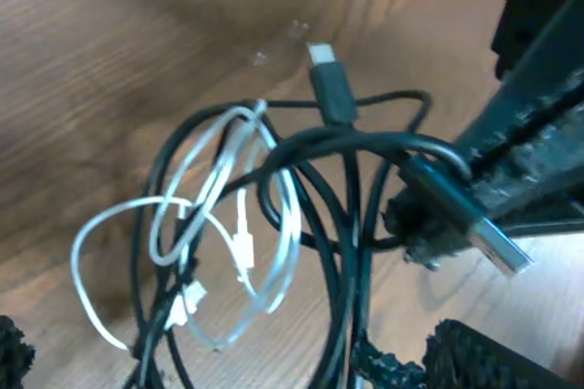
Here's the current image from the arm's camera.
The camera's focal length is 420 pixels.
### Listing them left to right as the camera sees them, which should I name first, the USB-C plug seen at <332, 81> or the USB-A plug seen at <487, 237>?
the USB-C plug

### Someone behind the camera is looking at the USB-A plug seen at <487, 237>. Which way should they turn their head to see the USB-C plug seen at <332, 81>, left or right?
left

